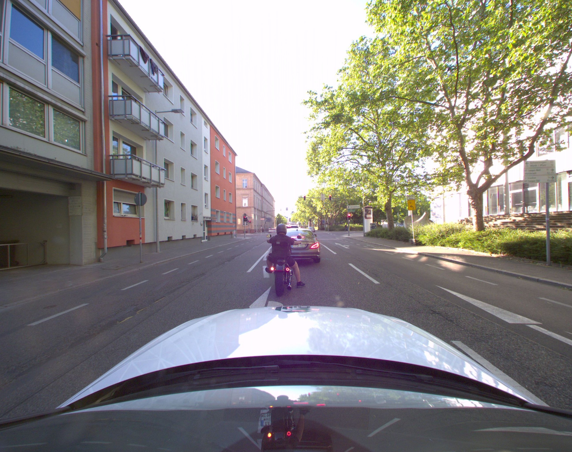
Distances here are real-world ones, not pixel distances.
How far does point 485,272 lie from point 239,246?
49.1 feet

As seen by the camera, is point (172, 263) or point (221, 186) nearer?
point (172, 263)

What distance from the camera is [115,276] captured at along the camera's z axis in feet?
24.3

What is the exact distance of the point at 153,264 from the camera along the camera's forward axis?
956cm

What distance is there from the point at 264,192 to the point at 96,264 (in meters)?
56.8

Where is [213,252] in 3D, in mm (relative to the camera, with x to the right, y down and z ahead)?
(-5032, 1768, 13992)

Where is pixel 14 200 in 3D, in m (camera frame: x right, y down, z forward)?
(-11.76, -1.03, 9.12)

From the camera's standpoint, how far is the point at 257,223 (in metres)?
54.2

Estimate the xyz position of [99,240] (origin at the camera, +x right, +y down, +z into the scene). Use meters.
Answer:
(-8.46, 0.69, 9.51)

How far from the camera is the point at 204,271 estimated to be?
776 cm

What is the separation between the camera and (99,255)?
9545 millimetres

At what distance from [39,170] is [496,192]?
3635 centimetres

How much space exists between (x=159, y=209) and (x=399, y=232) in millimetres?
17945

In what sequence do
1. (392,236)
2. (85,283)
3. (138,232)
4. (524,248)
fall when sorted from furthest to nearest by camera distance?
(392,236)
(138,232)
(524,248)
(85,283)

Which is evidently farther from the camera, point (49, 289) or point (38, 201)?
point (38, 201)

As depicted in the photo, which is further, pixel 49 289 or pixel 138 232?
pixel 138 232

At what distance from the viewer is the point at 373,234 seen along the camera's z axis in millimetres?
23762

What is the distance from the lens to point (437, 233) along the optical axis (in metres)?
13.1

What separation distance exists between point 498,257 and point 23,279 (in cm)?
1720

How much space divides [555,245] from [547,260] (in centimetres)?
60

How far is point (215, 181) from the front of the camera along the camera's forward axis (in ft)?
77.9

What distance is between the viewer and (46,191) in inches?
317

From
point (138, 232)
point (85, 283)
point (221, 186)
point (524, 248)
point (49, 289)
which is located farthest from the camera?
point (221, 186)
